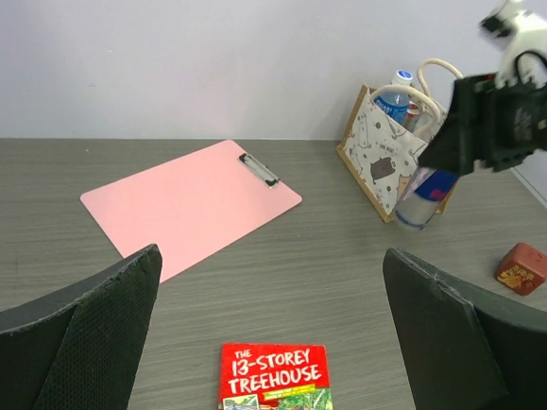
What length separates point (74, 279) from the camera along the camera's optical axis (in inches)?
19.58

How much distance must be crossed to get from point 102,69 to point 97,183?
189mm

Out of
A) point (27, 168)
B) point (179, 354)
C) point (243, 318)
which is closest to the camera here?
point (179, 354)

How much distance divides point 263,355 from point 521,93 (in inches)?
15.54

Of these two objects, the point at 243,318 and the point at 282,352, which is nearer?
the point at 282,352

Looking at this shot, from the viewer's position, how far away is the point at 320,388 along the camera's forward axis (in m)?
0.428

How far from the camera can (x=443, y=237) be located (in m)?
0.666

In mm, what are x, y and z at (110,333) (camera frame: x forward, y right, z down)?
(103, -46, 36)

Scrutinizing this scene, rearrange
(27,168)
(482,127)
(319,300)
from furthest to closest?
(27,168)
(319,300)
(482,127)

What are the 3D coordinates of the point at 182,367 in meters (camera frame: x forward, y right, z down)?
(0.438, -0.108, 0.194)

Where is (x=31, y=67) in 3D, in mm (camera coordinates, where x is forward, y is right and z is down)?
(594, -382, -217)

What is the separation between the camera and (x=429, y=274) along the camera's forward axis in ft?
0.364

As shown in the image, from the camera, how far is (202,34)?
2.006 ft

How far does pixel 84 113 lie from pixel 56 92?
54 mm

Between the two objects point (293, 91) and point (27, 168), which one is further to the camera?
point (293, 91)

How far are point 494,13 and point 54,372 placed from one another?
1.432 feet

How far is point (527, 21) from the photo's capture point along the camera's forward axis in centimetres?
33.9

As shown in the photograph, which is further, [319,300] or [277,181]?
[277,181]

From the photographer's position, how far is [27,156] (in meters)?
0.643

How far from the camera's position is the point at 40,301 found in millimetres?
91

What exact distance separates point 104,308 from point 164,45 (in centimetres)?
60.2

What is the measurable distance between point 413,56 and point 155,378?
2.318 ft

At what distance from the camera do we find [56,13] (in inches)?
21.60
